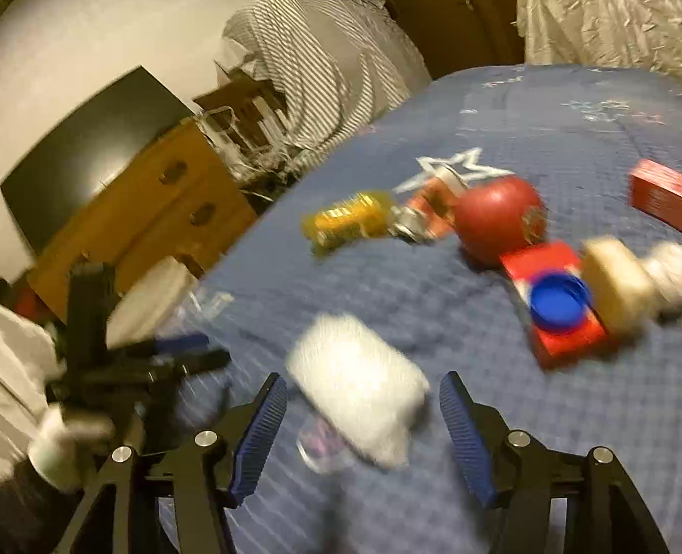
Farther one, the spot at (494,311) or the yellow wrapper @ (346,218)?
=> the yellow wrapper @ (346,218)
Depth reading at the red ball @ (496,218)? Round it.
=> 20 cm
Is the blue bedspread @ (414,533) nearer to the camera than the spot at (215,178), or the other way round?
=> the blue bedspread @ (414,533)
